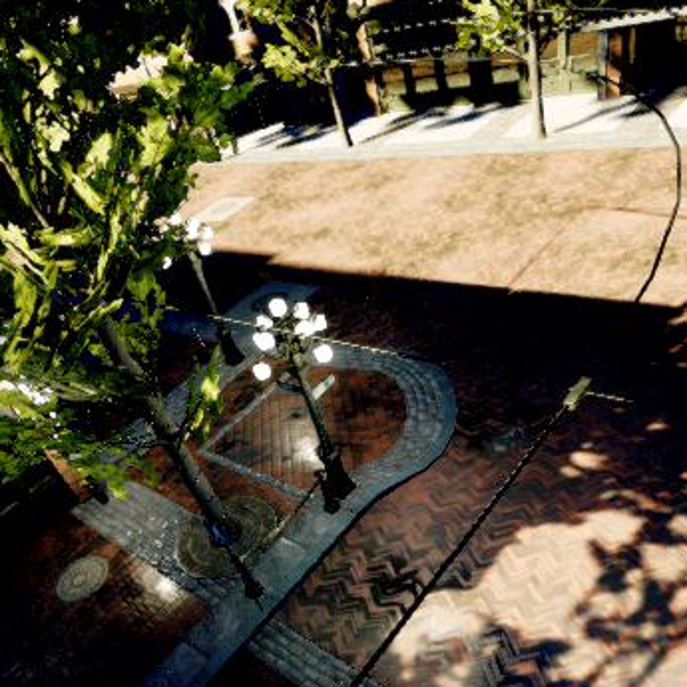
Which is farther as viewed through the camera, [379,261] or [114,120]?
[379,261]

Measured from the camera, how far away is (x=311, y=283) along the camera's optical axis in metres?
18.3

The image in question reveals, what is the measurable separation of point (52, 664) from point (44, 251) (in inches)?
260

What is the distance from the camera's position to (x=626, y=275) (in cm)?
1453

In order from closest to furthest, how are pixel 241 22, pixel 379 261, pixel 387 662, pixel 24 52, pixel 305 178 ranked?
pixel 24 52 → pixel 387 662 → pixel 379 261 → pixel 305 178 → pixel 241 22

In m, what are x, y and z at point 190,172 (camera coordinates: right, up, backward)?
(-7.53, 7.98, -32.32)

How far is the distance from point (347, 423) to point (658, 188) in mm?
10768

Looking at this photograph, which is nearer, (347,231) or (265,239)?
(347,231)

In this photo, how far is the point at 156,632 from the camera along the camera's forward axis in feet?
29.6

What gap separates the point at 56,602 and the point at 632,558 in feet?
29.8

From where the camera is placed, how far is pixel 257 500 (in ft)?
36.0

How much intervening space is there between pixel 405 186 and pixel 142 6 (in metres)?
17.1

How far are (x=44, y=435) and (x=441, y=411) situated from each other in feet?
23.1

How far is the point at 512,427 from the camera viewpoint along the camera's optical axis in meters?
11.3

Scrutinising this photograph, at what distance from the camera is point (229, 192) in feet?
91.0

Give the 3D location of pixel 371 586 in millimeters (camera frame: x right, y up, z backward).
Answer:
(407, -3612, -9000)

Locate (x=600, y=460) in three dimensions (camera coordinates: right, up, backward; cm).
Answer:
(400, -191, -1012)

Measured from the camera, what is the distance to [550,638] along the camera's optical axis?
7707mm

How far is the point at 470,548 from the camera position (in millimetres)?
9195

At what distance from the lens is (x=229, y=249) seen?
22.2 m

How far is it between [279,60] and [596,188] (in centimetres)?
1299

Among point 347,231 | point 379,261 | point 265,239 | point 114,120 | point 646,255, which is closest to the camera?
point 114,120

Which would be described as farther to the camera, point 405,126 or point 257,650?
point 405,126
